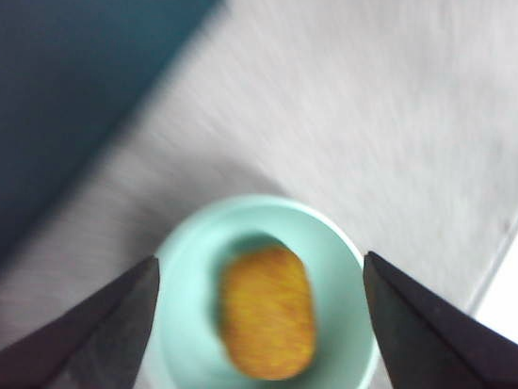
How do I reposition the tool tip sideways and up or down so it's aimed at the bowl seen at <186, 353> (mm)? Roughly is fine. Just the number. Count right and up as positive.
(-46, -121)
How far is the bowl seen at <186, 353> beyond where the jaws currently end, along the gripper axis (mm)? Roughly is fine. Just the number.
91
